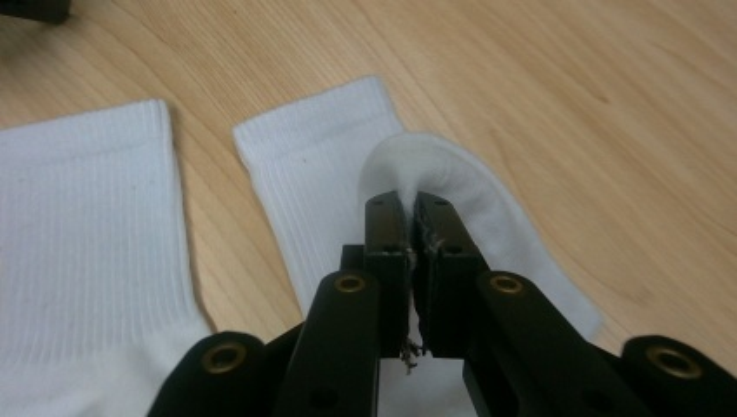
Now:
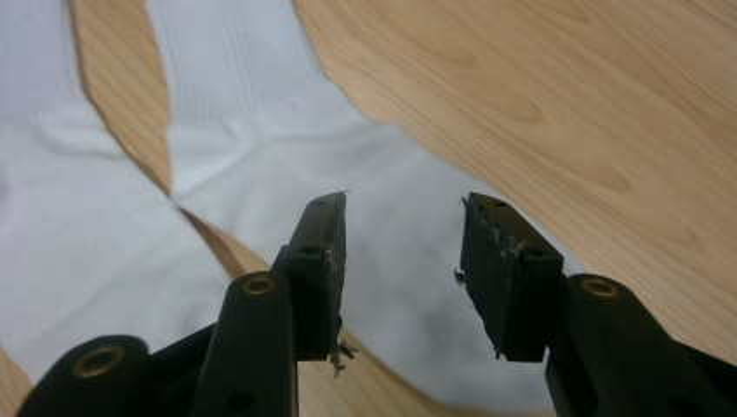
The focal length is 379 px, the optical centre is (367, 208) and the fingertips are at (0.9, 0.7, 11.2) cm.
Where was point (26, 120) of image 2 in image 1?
[133, 344]
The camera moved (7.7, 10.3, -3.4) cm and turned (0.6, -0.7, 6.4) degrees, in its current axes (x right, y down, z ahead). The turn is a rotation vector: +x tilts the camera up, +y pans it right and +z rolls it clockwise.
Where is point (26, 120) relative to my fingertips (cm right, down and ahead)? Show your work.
Match in image 1: (133, 344)
Lens distortion: small
With the camera's turn undone = (133, 344) rotated by (-0.6, 0.7, -6.4) degrees = (155, 372)
Disparity in y = 372 - 120 = 252 px
Pixels from centre = 372 - 208 = 164 px
Depth = (focal length × move down - pixels from centre × move ahead) / disparity = (379 × 10.3 - 164 × (-3.4)) / 252 = (3903.7 - (-557.6)) / 252 = 4461.3 / 252 = 17.7 cm
Right of the camera ≈ -16.1 cm
Down from the camera ≈ -4.1 cm
Offset = (right, down, depth) - fingertips = (-16.1, -4.1, 17.7) - (0.9, 0.7, 11.2) = (-17.0, -4.8, 6.5) cm
Would closing now pinch that exact spot? no
